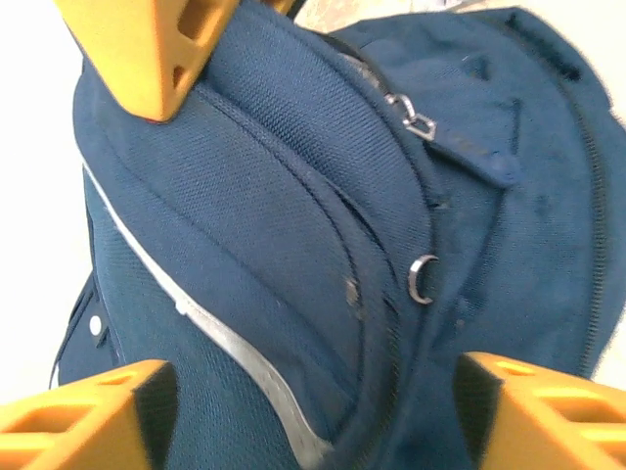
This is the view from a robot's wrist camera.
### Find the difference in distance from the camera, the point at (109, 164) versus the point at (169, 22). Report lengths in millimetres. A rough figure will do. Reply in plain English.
By about 22mm.

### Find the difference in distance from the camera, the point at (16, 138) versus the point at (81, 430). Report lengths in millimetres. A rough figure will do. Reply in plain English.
By about 465mm.

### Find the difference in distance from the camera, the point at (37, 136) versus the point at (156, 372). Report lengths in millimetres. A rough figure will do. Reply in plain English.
By about 463mm.

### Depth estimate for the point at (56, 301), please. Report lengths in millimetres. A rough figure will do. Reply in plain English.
The depth is 514mm.

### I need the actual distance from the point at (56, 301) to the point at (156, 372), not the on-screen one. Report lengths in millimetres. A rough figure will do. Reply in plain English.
533mm

